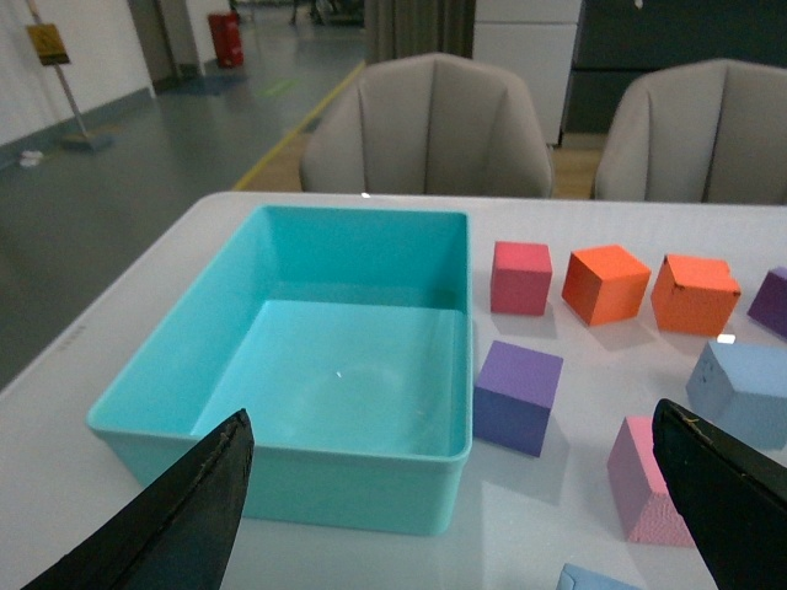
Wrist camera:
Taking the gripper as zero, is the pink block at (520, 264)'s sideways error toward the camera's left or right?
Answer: right
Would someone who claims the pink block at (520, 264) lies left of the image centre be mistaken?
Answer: yes
